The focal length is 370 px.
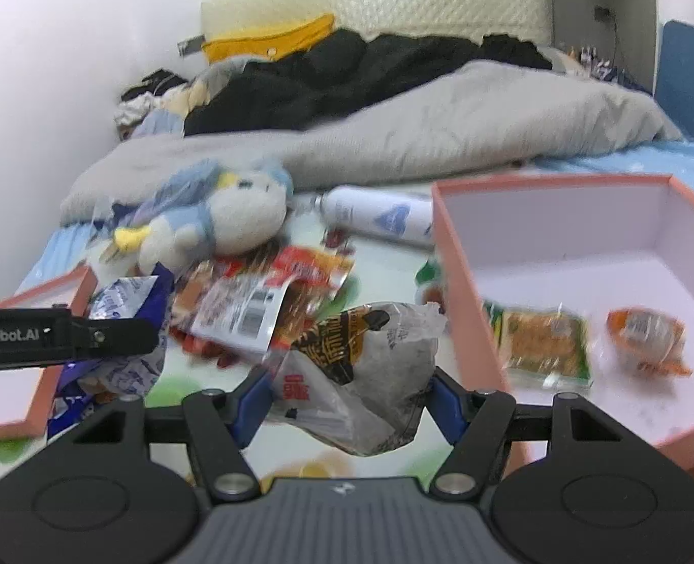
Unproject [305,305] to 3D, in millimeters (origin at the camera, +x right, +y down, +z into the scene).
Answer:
(-45, 25, 401)

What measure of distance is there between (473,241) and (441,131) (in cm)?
28.2

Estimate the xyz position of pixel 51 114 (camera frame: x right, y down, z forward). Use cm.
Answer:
(-120.7, -68.8, 106.6)

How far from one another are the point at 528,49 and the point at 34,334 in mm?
1581

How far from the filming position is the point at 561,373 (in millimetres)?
284

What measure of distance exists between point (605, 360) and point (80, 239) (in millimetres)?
943

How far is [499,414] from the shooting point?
8.0cm

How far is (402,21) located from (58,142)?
165.9 cm

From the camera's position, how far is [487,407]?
85 mm

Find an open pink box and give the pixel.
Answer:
[462, 286]

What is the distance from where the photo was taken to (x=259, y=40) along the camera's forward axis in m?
1.476

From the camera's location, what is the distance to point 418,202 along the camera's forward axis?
17.93 inches

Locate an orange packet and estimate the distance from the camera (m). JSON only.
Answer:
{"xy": [650, 334], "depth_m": 0.245}

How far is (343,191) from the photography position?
508 millimetres

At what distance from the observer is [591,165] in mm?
576

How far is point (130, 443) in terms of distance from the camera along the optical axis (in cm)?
6.3

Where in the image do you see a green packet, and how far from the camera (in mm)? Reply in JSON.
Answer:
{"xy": [543, 347], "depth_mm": 309}

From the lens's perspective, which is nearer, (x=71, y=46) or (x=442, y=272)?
(x=442, y=272)

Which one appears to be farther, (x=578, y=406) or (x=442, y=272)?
(x=442, y=272)

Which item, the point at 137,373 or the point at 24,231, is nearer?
the point at 137,373
